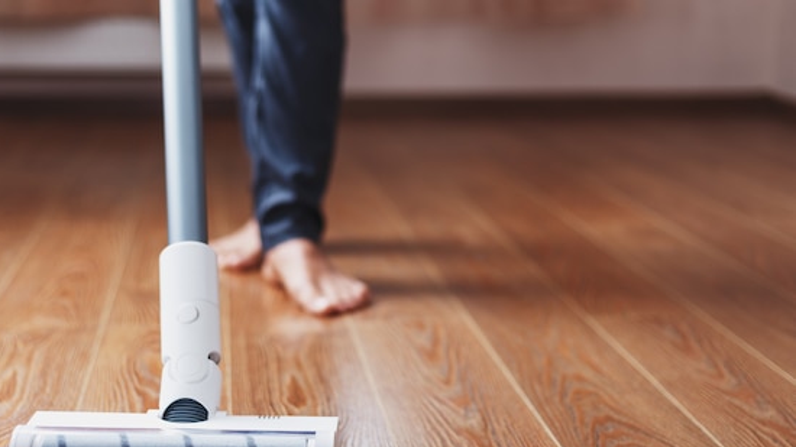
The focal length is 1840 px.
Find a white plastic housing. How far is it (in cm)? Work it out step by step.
Location: (152, 423)
Endpoints: (13, 437), (335, 443)
Span in the image = sqrt((335 - 13)^2 + (443 - 437)^2) = 322 px
Physical span ≈ 24.7 cm
Distance = focal length * physical span / span in the image = 1840 * 24.7 / 322 = 141.1 cm
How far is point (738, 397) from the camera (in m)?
1.66
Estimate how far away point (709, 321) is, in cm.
189.7
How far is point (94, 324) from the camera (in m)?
1.86
